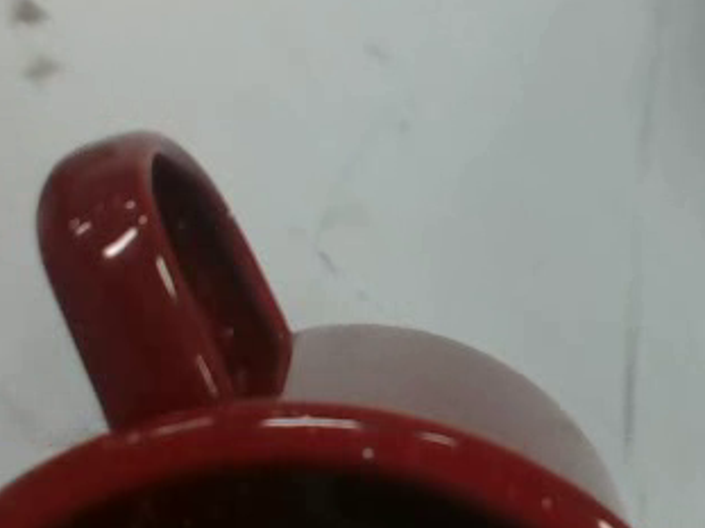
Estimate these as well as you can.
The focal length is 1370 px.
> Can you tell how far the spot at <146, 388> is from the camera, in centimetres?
12.4
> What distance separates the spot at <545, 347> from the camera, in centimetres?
26.9
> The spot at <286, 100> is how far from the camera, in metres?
0.276
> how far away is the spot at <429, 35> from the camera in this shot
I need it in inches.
10.7
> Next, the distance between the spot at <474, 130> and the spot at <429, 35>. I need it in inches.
0.8
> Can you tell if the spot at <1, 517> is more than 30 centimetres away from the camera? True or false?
false
